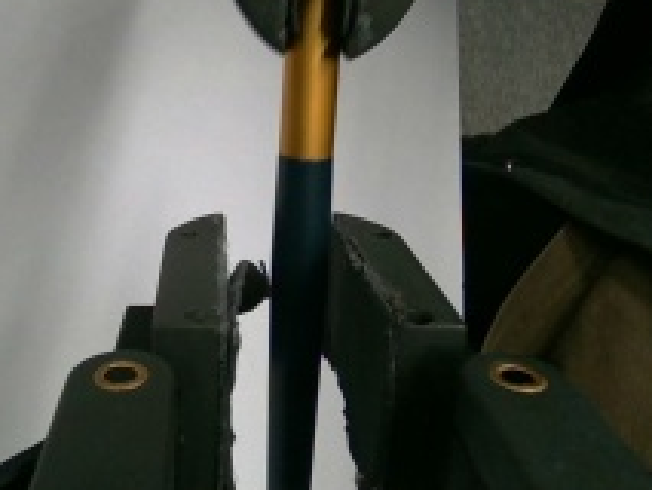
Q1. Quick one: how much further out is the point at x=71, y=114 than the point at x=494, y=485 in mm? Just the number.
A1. 139

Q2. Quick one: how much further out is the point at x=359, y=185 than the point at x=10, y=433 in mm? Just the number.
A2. 64

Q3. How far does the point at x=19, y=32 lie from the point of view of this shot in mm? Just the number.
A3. 212

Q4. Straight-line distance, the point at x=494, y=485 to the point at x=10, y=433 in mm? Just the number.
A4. 138

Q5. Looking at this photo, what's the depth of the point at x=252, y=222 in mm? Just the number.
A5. 208

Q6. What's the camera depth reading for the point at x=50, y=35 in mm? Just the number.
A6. 215

